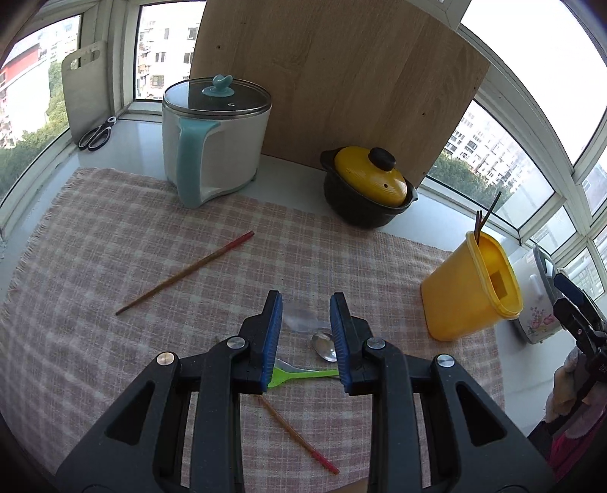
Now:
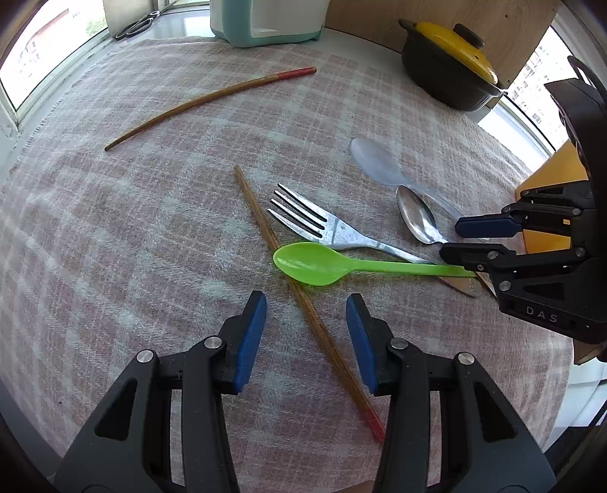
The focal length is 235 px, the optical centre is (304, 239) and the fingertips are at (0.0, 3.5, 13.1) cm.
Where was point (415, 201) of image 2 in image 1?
[324, 339]
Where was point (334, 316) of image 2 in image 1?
[285, 410]
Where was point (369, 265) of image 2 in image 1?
[299, 375]
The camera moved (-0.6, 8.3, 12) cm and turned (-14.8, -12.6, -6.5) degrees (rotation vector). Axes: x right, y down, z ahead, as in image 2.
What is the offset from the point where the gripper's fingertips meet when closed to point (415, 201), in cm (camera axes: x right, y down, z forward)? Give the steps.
Same point in image 1: (324, 339)
Lens distortion: too large to triangulate
Depth ≈ 15.9 cm
Right of the camera ≈ 8.3 cm
Down from the camera ≈ -2.8 cm
From the fingertips = (right, down, depth) − fingertips = (8.3, -2.8, 15.9) − (0.0, 3.5, 13.1) = (8.3, -6.3, 2.8) cm
Between the fingers? no
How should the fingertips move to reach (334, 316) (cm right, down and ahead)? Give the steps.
Same point in image 1: (285, 410)
Lens distortion: too large to triangulate
Depth ≈ 12.9 cm
Right of the camera ≈ 1.8 cm
Down from the camera ≈ 4.4 cm
From the fingertips = (right, down, depth) − fingertips = (1.8, 4.4, 12.9) − (0.0, 3.5, 13.1) = (1.8, 0.9, -0.2) cm
Between the fingers? yes
